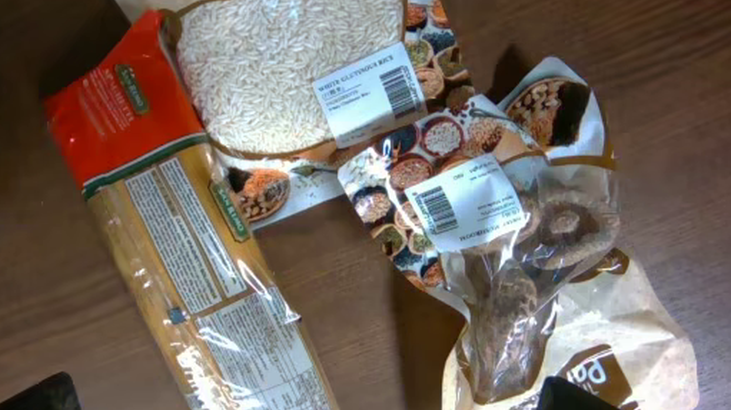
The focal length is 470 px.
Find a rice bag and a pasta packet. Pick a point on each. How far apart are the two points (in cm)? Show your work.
Rice bag: at (286, 59), depth ~ 23.5 cm
Pasta packet: at (215, 316), depth ~ 23.5 cm
Offset in the image plane ~ 13.6 cm
Depth offset = 23.5 - 23.5 = 0.0 cm
Total distance = sqrt(offset in the image plane**2 + depth offset**2) = sqrt(13.6**2 + 0.0**2) = 13.6 cm
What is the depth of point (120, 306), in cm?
28.4
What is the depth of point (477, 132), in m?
0.224
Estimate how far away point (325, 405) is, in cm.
23.7
